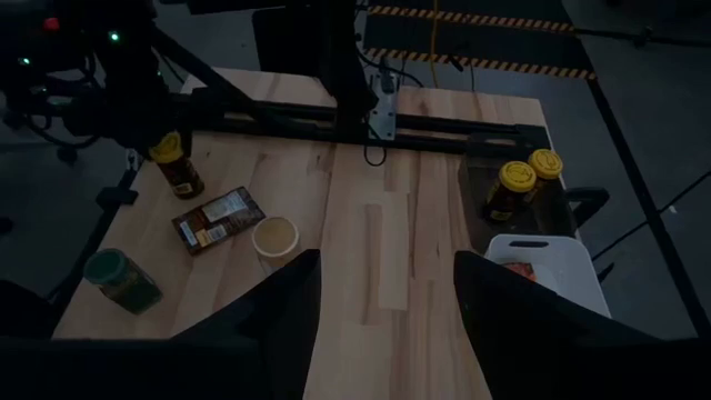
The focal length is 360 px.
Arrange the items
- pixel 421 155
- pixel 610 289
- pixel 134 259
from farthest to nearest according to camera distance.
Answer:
pixel 610 289 > pixel 421 155 > pixel 134 259

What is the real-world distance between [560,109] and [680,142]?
68.7cm

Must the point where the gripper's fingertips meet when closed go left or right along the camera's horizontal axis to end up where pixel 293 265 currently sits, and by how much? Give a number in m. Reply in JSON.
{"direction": "left", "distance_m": 0.027}

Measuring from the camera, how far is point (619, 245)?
164.8 cm

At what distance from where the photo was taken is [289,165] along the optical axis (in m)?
0.653

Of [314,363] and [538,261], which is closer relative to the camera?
[314,363]

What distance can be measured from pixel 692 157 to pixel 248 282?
2.561m

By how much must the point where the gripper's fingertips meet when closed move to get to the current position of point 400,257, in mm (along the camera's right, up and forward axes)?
(57, -68, 455)

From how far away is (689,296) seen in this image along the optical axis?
5.002 feet

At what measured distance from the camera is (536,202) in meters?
0.631

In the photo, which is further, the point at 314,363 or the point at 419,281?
the point at 419,281

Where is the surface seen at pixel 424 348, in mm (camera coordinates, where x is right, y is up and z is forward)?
(93, -201, 492)

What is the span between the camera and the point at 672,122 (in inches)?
85.62

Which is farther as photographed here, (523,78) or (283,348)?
(523,78)

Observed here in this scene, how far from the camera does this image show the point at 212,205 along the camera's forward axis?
0.582 metres

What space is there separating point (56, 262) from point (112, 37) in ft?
4.615

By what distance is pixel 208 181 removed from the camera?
24.45 inches

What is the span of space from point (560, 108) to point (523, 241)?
2.050m

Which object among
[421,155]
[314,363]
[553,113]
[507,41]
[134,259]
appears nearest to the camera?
[314,363]

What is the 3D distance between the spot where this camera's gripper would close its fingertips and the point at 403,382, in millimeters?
420

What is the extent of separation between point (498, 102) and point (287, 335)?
2.699 feet

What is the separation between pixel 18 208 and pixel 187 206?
1455 mm

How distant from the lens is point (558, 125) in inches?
82.70

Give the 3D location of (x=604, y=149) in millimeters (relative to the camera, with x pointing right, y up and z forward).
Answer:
(1396, 295, 2007)

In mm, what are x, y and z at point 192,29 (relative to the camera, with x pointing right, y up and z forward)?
(-1072, 1122, 2319)

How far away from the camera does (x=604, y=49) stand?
8.546ft

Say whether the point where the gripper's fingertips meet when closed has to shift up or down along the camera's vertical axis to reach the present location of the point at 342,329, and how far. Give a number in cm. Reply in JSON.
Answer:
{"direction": "down", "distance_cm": 15.9}
